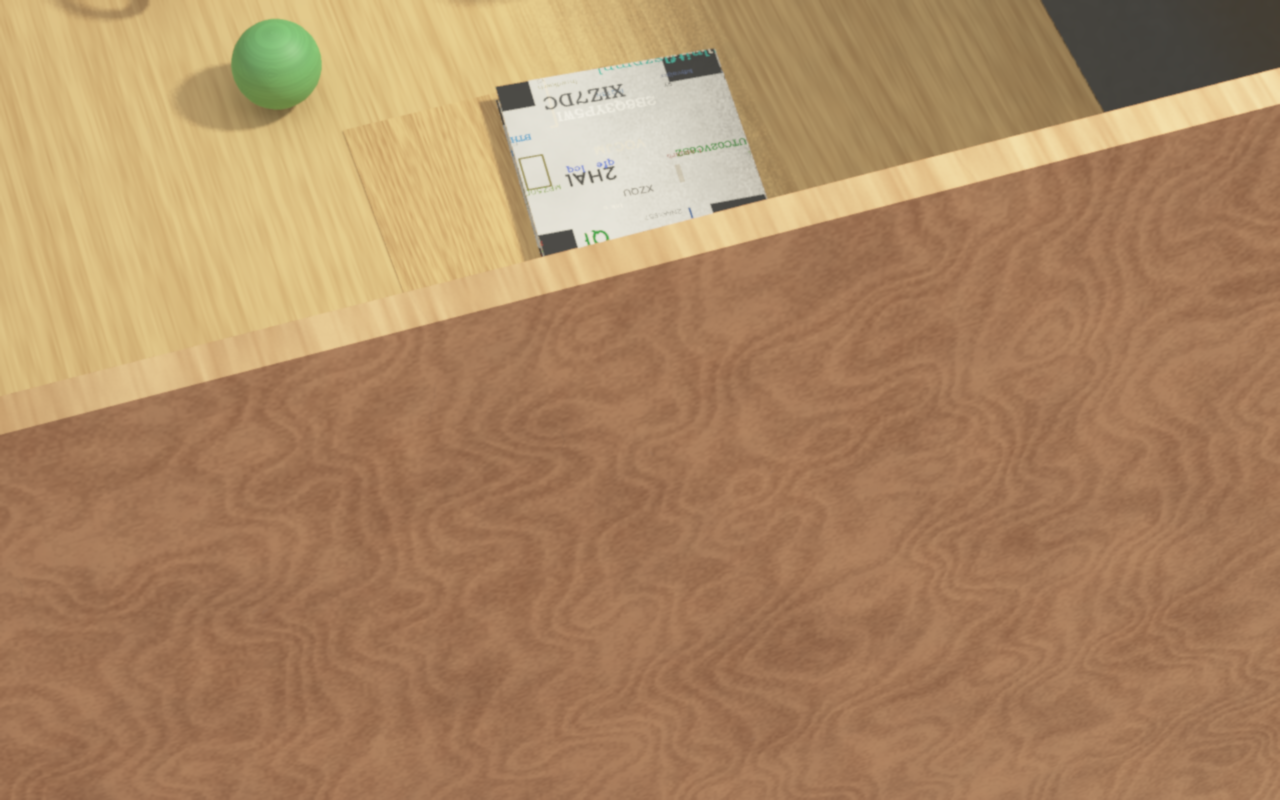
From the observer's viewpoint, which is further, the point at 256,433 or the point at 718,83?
the point at 718,83

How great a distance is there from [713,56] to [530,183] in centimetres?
17.2

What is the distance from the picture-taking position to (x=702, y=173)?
2.160 meters

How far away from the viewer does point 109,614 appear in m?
1.465

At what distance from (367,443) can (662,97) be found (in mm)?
820

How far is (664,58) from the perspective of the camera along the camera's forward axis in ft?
7.294

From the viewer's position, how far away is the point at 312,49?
2.182m

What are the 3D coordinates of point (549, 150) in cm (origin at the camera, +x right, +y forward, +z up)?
(-6.2, 217.2, 17.1)

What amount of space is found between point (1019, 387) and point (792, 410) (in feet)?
0.412

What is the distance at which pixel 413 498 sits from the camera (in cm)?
147.2

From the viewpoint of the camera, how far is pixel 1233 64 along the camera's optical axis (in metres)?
2.172

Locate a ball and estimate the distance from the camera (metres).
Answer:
[276,64], 2.165 metres

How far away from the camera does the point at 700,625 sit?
1.646 metres

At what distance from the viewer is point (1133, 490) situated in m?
1.684

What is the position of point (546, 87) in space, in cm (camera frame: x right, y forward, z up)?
(-6.5, 220.6, 21.8)

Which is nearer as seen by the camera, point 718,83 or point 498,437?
point 498,437

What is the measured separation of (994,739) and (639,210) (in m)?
0.480
